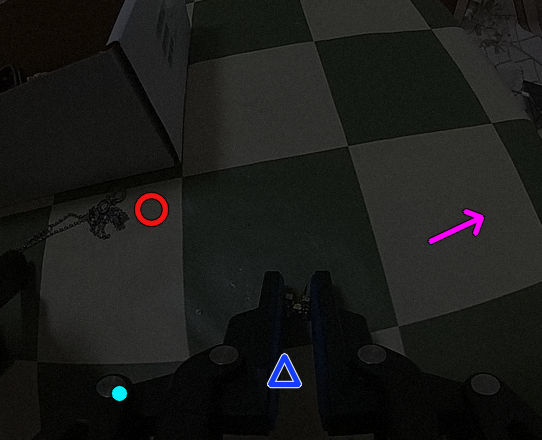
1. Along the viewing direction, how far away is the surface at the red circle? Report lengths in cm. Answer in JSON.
{"answer_cm": 15.9}
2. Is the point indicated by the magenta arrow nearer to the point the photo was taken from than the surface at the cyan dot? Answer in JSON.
{"answer": false}
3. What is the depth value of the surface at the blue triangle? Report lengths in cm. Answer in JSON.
{"answer_cm": 12.2}
